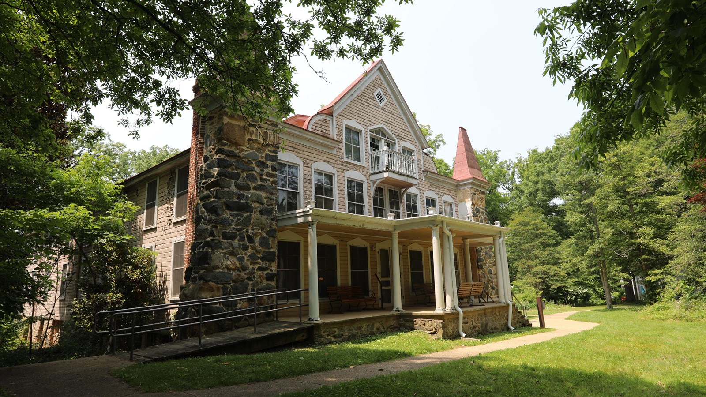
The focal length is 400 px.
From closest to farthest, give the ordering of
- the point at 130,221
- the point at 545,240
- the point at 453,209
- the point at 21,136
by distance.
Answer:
the point at 21,136, the point at 130,221, the point at 453,209, the point at 545,240

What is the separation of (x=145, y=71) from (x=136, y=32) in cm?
97

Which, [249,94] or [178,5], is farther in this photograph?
[249,94]

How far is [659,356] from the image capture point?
29.0ft

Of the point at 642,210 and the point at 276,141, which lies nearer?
the point at 276,141

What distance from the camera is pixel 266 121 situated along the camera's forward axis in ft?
31.8

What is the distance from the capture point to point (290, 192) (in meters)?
12.4

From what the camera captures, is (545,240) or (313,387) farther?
(545,240)

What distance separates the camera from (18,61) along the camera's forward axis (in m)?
7.10

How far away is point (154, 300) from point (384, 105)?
11237mm

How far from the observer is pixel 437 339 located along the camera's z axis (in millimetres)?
10969

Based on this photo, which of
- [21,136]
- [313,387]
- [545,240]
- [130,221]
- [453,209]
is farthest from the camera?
[545,240]

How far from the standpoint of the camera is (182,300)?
33.1 feet

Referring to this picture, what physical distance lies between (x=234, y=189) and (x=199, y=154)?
1.64m

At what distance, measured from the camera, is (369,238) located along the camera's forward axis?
48.5 ft

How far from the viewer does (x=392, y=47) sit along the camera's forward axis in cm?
764

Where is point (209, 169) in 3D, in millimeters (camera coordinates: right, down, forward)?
(-3758, -770, 10492)

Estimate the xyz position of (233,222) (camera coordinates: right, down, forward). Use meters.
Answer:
(-3.07, 0.62, 10.29)

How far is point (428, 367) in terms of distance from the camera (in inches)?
291

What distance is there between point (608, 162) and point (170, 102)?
24.4m

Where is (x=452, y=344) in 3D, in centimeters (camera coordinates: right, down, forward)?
(262, 383, 1050)

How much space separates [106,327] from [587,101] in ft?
43.1

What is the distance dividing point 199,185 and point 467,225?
838 centimetres
